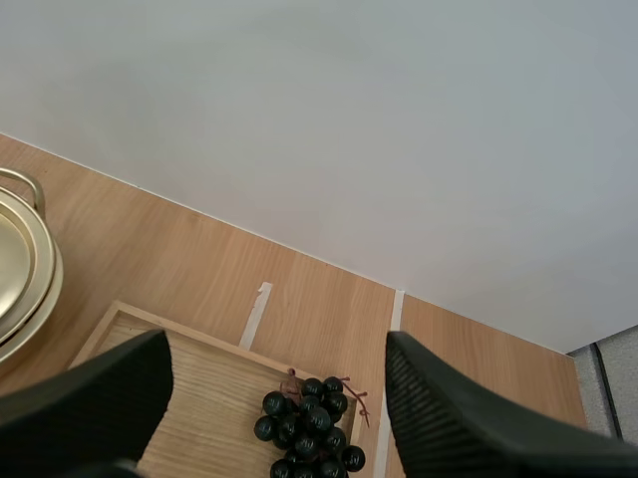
| lens-to-spot at (27, 35) distance | 33.9 centimeters |
| lens-to-spot at (174, 252) distance | 43.7 centimeters |
| lens-to-spot at (213, 44) distance | 30.5 centimeters |
